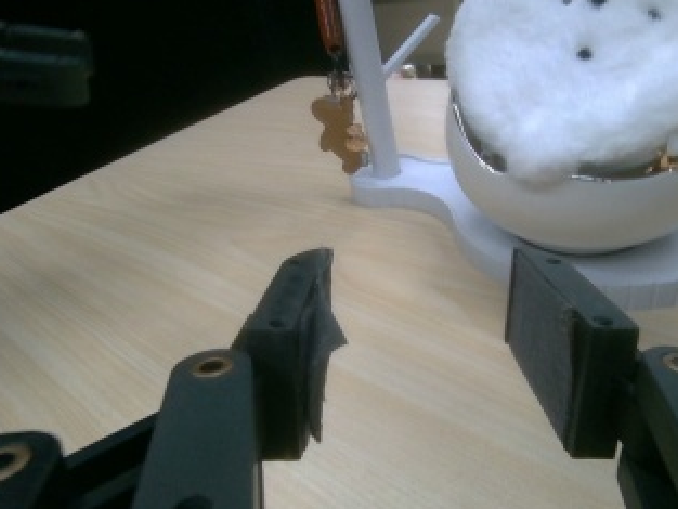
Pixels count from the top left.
Prompt: Judging from the image, how far is the point at (150,384) from the bowl near (590,206) (inches)? No need to be exact.
Response: ~9 in

Prompt: Which is nearest the camera out of the bowl near (590,206) and the point at (37,367)?
Response: The bowl near (590,206)

Prompt: For my depth test, please say which of the point at (380,152) and the point at (440,328) is the farther object.
Response: The point at (380,152)

Prompt: So how far away from us is the point at (514,445) in this picture (inches)? No need to be exact.
Response: ~7 in

Prompt: What's the camera's distance to the point at (369,464) (inches)? No need to be exact.
Response: ~7 in

Prompt: In this picture, how far from the camera is the point at (371,196) (inches)? No need to be exact.
Response: ~13 in

